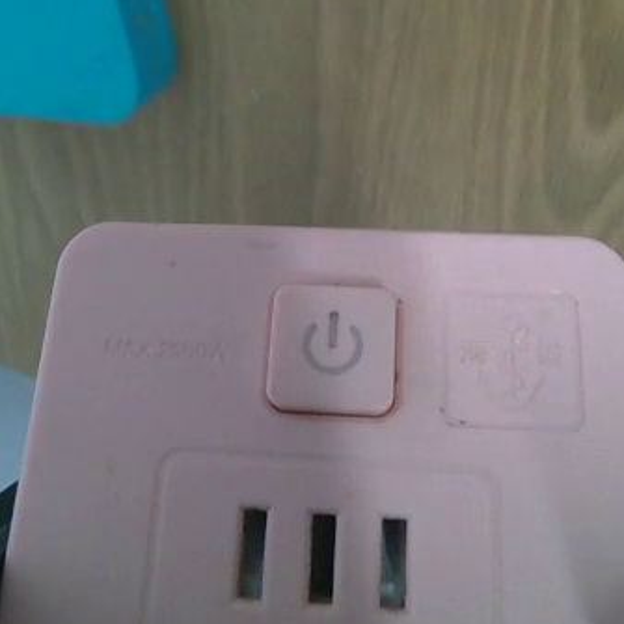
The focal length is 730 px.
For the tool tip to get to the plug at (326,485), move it 0.0 cm to the left, 2.4 cm up and 2.3 cm back.
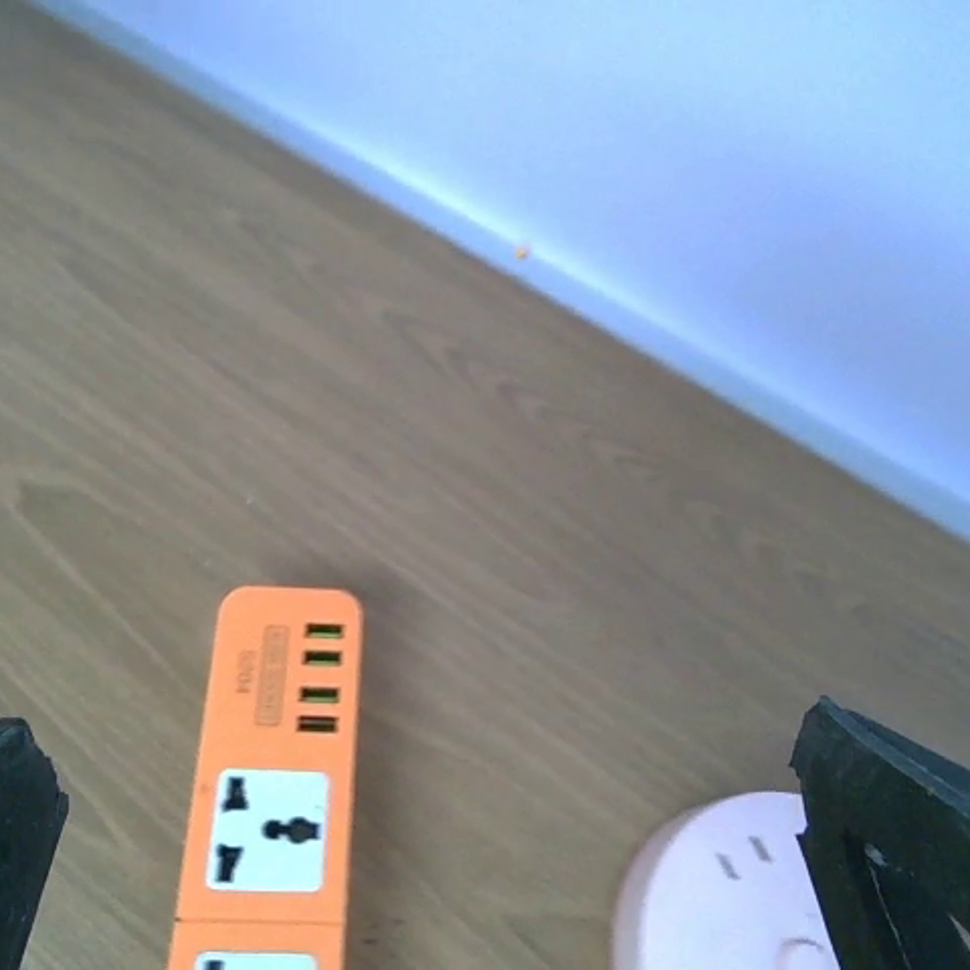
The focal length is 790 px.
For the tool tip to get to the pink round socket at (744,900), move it 9.8 cm to the right, 14.9 cm down and 8.9 cm forward.
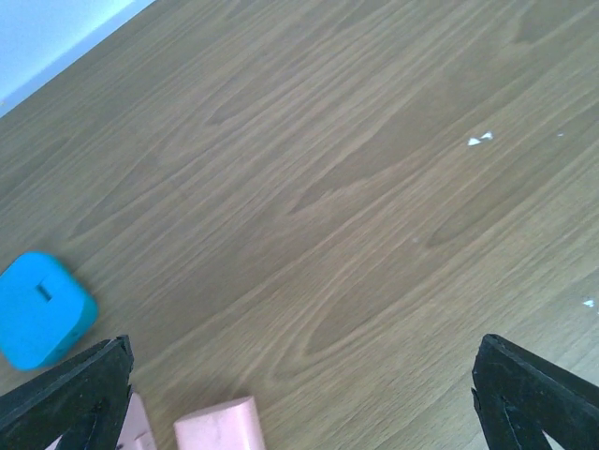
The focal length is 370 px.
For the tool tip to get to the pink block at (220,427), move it 4.1 cm to the left, 10.2 cm down and 5.5 cm forward.
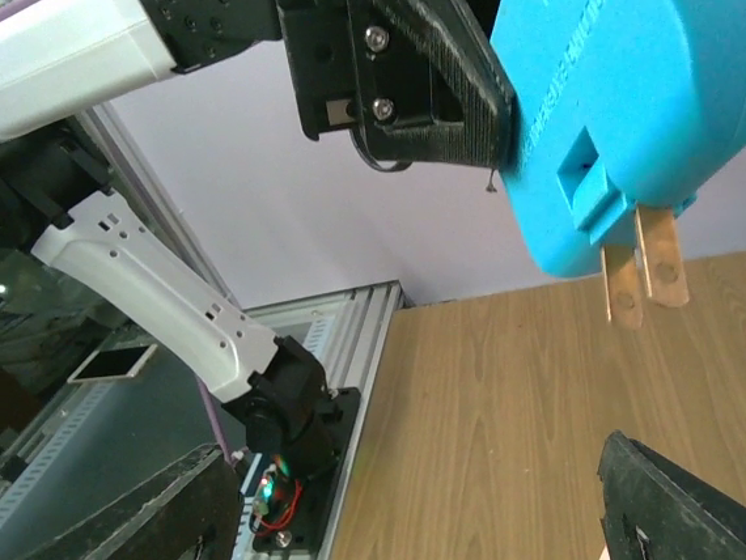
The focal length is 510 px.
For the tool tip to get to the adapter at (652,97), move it 3.2 cm to the right, 6.5 cm up and 0.3 cm forward.
